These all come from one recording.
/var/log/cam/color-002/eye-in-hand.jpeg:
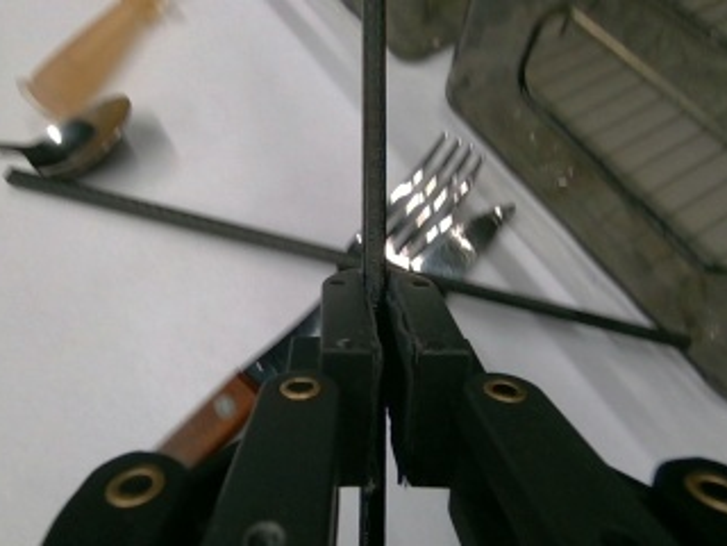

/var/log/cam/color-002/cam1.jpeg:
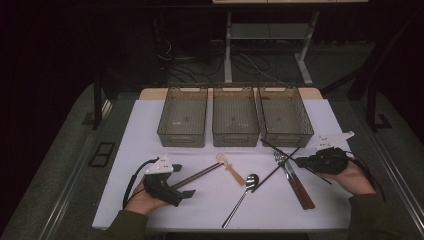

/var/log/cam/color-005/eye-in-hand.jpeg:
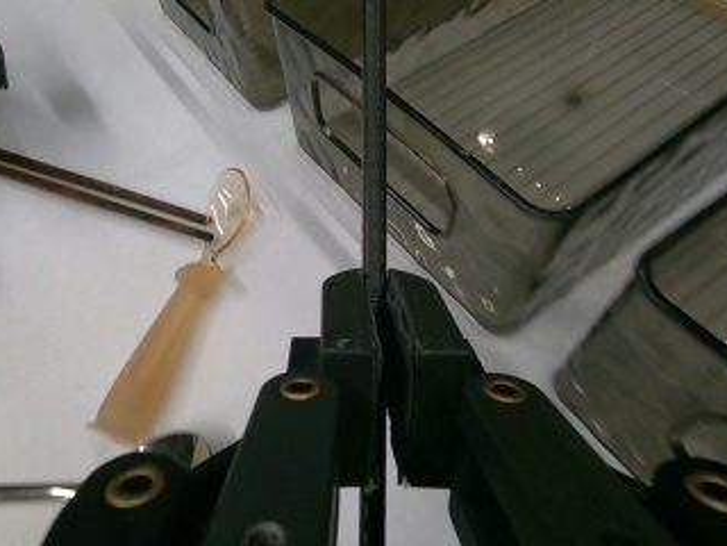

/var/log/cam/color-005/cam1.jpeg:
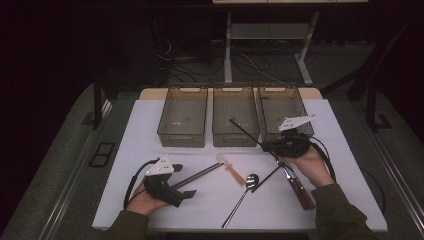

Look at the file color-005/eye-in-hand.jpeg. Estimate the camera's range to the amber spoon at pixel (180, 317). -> 0.20 m.
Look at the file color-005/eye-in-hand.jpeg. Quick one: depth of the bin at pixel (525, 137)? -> Its depth is about 0.25 m.
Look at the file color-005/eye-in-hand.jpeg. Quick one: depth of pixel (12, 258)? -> That's 0.23 m.
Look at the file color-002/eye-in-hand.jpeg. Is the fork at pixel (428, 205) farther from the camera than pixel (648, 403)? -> yes
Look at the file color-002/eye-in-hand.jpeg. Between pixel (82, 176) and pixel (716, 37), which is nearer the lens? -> It looks like pixel (716, 37) is nearer.
